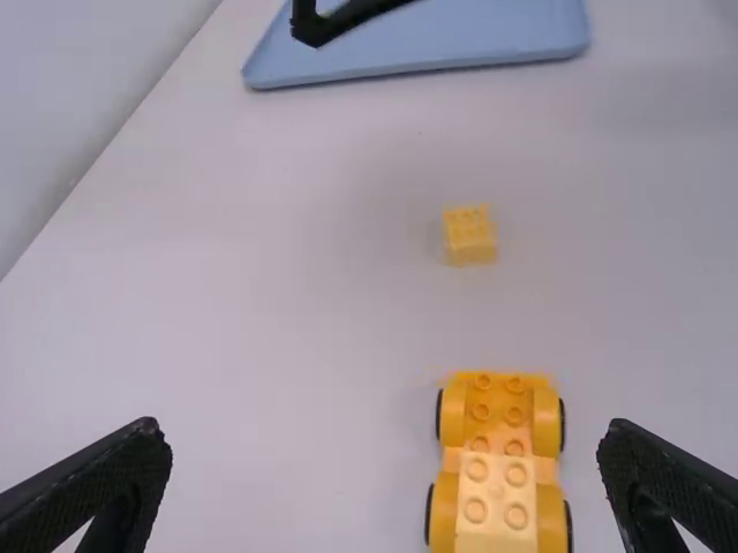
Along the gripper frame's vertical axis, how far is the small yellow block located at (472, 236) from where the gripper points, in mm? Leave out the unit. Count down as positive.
+31
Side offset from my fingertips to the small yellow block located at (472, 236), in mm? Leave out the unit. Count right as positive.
+60
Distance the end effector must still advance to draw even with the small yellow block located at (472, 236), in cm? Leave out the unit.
20.6
